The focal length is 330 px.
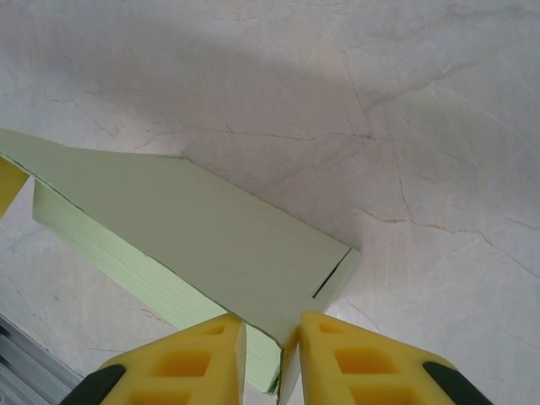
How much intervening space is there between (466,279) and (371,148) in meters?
0.094

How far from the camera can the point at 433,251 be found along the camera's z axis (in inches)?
7.67

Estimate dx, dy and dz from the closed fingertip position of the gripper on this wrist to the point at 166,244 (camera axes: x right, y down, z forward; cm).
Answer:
(-3.6, -2.1, 2.1)

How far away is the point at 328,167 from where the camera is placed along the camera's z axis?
0.216 m

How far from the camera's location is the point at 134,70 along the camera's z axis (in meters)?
0.273

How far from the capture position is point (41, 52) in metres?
0.313

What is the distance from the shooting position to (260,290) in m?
0.110

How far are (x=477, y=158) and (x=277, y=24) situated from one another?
15.4cm

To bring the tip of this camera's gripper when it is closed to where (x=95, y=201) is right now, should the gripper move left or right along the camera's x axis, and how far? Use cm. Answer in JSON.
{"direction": "left", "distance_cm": 6.5}

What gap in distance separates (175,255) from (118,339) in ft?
0.739

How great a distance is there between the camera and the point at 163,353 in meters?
0.069

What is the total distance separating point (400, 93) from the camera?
0.655ft

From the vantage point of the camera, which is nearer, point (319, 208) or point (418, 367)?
point (418, 367)

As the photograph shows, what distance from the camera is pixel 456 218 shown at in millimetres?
190

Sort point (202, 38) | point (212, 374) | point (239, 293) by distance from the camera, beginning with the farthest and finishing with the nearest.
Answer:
point (202, 38)
point (239, 293)
point (212, 374)

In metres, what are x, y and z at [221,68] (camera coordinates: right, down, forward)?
(-0.033, -0.099, 0.243)

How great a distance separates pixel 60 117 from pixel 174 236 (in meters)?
0.259

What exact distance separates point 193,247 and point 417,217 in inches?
5.52

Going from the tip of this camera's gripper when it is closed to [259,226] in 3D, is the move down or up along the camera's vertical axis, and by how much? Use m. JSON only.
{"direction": "up", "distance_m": 0.023}

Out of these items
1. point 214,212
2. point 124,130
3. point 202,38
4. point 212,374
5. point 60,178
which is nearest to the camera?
point 212,374

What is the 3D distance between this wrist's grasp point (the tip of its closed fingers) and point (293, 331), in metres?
0.006

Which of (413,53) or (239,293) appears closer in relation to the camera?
(239,293)

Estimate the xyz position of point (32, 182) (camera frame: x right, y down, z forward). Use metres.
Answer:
(-0.228, -0.020, 0.320)

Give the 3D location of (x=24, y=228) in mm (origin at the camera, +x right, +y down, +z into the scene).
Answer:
(-239, 24, 326)

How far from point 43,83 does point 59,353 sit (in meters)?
0.257

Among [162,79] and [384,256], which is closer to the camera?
[384,256]

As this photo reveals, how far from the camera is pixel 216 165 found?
24.6 centimetres
